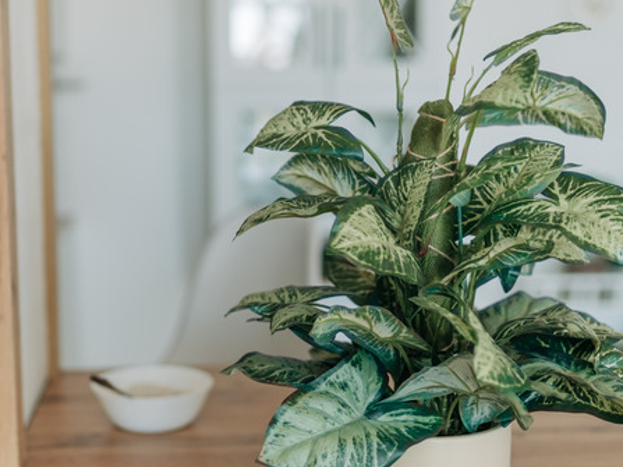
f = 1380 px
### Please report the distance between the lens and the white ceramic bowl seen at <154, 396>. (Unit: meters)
1.835 meters

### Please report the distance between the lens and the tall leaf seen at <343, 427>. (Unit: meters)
1.327 meters

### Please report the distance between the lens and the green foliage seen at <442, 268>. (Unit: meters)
1.411 meters

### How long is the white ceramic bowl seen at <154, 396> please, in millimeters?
146 millimeters

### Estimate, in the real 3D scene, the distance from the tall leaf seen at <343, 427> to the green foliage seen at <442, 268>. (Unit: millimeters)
204 millimeters

